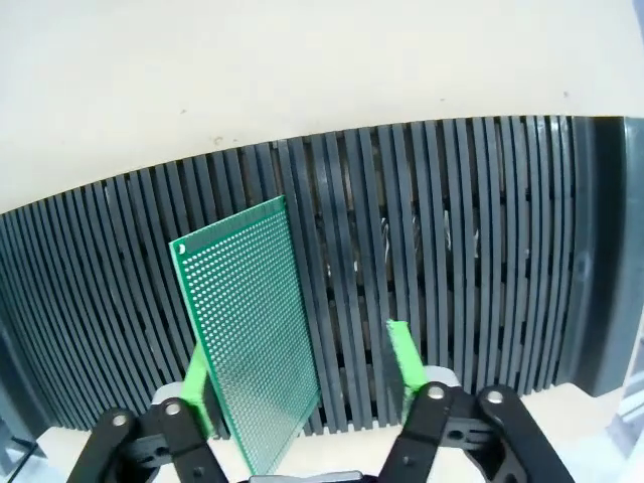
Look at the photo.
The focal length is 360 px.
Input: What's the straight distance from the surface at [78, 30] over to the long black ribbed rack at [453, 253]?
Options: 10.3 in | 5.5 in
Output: 10.3 in
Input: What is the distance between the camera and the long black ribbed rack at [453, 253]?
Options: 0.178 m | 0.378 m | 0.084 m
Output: 0.178 m
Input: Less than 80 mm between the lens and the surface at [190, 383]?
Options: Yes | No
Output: No
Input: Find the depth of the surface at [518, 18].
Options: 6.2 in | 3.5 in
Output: 6.2 in
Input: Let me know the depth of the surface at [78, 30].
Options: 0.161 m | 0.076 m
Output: 0.161 m
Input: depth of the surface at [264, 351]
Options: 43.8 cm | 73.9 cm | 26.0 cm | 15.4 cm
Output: 15.4 cm
